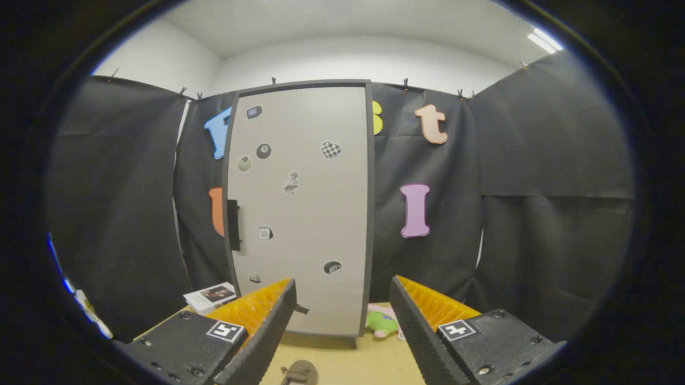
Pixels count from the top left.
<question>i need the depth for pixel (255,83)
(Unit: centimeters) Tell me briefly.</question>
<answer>Pixel (255,83) sits 114.1 cm from the camera.</answer>
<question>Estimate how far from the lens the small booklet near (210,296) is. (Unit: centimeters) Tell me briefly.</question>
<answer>The small booklet near (210,296) appears at a camera distance of 60.4 cm.</answer>
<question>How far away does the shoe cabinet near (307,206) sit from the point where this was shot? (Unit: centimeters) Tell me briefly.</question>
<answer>Measured from the camera, the shoe cabinet near (307,206) is 46.8 cm away.</answer>
